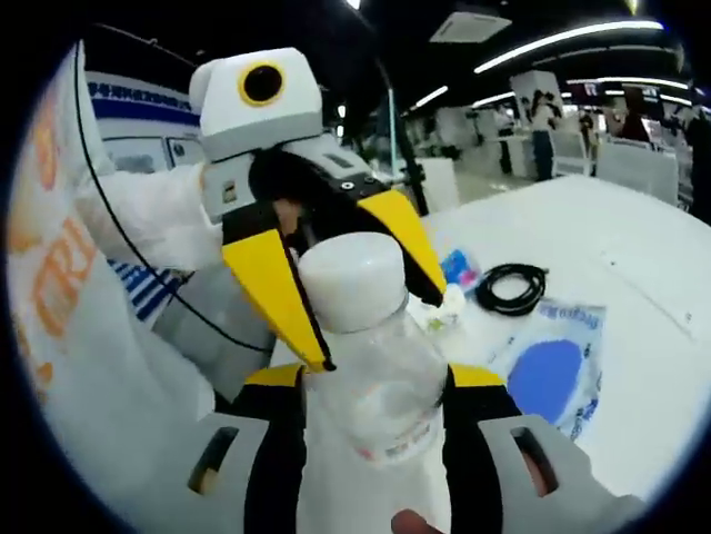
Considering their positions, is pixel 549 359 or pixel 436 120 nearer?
pixel 549 359

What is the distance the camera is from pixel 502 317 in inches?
10.52

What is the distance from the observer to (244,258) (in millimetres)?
66

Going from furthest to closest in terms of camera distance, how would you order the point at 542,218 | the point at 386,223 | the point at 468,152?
the point at 468,152
the point at 542,218
the point at 386,223

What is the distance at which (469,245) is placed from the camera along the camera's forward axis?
0.46m

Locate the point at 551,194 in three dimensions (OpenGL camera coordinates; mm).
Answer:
(595, 216, -564)

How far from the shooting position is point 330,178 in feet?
0.34

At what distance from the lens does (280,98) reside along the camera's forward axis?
102 mm

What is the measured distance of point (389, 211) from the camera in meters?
0.09

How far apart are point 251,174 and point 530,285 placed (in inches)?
14.08

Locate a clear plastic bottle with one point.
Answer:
(372, 367)

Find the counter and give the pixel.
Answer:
(639, 295)

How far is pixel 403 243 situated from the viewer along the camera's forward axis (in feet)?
0.27

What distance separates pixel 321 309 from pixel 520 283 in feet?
1.14

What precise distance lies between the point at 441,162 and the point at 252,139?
2145 millimetres

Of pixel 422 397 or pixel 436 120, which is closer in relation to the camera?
pixel 422 397

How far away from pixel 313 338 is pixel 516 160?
4460 millimetres

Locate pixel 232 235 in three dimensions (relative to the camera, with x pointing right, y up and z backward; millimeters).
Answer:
(-47, 9, -72)

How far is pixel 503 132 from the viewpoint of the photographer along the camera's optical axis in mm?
3341
